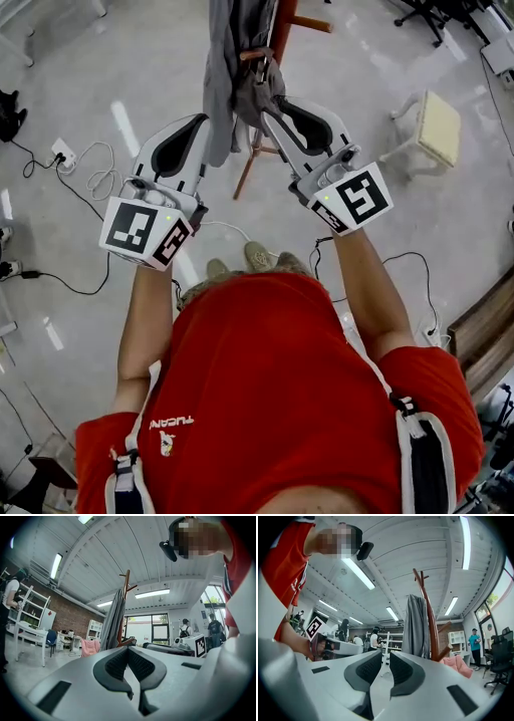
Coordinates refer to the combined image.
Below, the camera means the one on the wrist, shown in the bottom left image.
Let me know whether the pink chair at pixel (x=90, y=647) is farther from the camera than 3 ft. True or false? true
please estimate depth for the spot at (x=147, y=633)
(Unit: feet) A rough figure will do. 12 ft
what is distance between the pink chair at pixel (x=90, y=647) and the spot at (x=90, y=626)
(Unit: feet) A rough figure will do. 8 ft
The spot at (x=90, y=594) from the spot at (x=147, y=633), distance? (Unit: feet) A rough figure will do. 13 ft
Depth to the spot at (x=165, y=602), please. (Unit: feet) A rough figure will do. 10 ft
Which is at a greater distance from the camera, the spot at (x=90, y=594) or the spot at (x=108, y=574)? the spot at (x=90, y=594)
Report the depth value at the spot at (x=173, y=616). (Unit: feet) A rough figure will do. 10 ft
